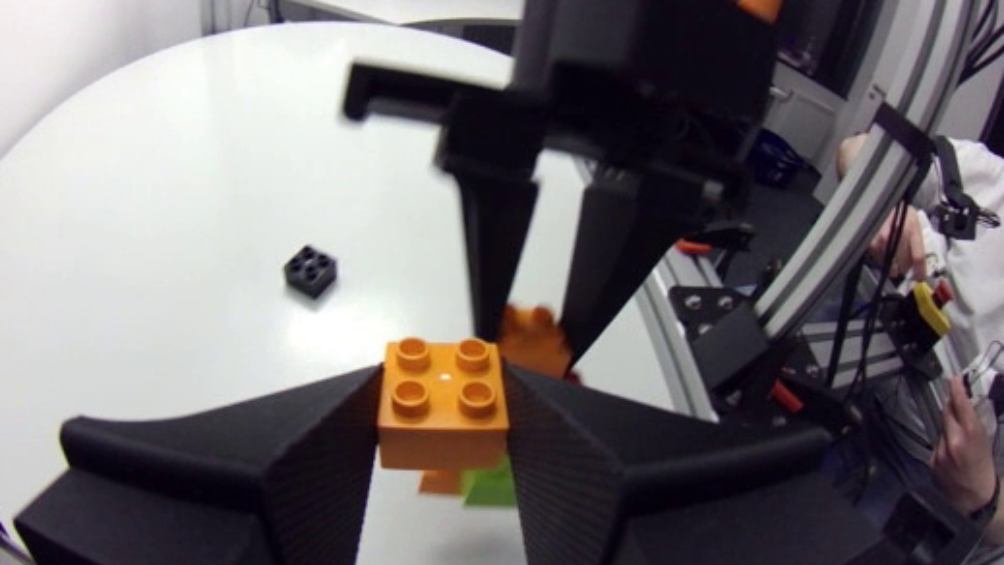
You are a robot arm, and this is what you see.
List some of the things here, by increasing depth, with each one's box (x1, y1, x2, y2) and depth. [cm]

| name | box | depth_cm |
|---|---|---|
| green toy brick | [462, 455, 517, 507] | 14.8 |
| black toy brick | [284, 246, 337, 298] | 32.5 |

